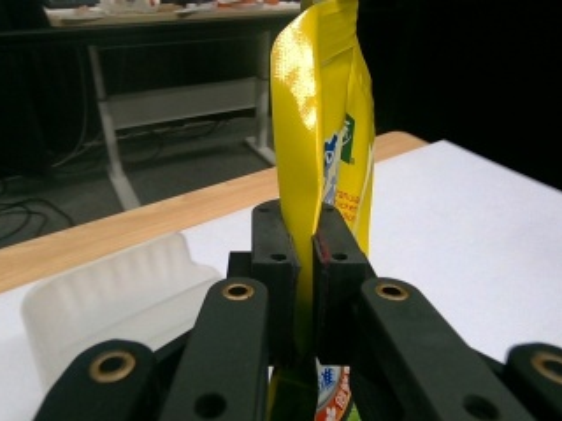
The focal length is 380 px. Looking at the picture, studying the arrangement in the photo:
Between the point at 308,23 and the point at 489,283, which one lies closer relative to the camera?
the point at 308,23

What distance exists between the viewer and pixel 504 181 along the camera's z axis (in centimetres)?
59.1

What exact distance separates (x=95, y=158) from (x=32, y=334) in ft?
6.197

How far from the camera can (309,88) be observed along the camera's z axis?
0.088 metres

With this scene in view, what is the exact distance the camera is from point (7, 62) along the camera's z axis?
143.0 centimetres

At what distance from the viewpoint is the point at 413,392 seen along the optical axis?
5.3cm

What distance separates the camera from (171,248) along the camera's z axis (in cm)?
30.6

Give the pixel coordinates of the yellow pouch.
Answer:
(327,132)

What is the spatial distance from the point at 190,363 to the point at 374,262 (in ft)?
1.293

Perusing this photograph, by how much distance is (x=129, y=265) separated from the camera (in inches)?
11.31

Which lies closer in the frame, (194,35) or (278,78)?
(278,78)

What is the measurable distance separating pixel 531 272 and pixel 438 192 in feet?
0.534

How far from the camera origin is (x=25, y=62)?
152.4 centimetres

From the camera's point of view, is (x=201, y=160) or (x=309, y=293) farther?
(x=201, y=160)

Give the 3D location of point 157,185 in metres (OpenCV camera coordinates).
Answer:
(-0.553, -0.114, 1.666)

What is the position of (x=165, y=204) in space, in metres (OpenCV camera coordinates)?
(-0.158, -0.008, 0.514)

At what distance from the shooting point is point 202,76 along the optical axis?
1.760 metres

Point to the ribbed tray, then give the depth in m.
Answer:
(120, 293), 0.291 m

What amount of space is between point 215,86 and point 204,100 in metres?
0.079
